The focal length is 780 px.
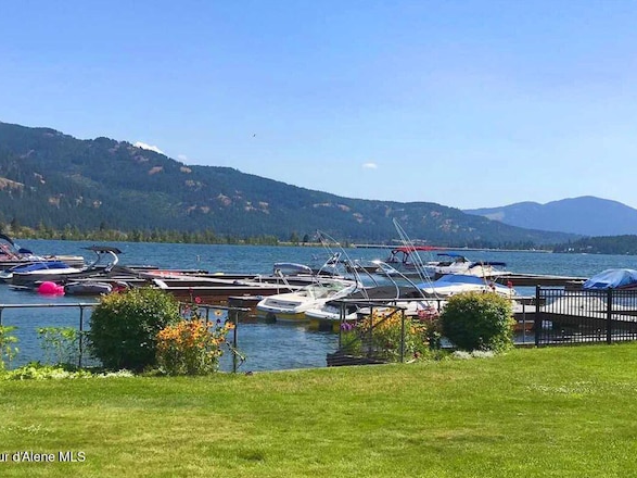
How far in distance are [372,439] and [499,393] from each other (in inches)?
147

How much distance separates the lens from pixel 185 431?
8270 millimetres

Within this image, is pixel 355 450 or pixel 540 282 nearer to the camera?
pixel 355 450

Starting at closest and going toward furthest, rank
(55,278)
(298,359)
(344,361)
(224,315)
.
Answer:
1. (344,361)
2. (298,359)
3. (224,315)
4. (55,278)

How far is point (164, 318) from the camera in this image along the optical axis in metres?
13.2

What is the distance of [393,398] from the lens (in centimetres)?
1067

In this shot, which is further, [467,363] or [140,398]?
[467,363]

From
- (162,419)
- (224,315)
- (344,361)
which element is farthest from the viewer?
(224,315)

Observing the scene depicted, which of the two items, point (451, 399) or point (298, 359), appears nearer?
point (451, 399)

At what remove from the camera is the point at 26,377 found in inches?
476

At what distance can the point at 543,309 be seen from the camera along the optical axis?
30.5m

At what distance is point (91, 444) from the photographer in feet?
24.9

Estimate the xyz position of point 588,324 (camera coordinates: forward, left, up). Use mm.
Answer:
(26019, -9024, -2846)

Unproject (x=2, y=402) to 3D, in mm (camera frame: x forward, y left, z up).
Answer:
(9757, 3961, -2049)

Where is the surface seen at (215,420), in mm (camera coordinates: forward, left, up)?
(8896, 1178, -2078)

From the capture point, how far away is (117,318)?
1314 cm

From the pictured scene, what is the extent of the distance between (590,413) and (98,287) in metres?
43.9

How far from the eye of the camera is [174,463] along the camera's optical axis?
7.06 m

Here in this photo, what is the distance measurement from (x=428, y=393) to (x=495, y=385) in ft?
5.01

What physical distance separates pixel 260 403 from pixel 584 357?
846 centimetres

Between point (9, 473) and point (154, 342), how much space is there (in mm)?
6502

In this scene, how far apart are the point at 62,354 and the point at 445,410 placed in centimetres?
817

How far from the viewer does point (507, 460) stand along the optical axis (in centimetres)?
754
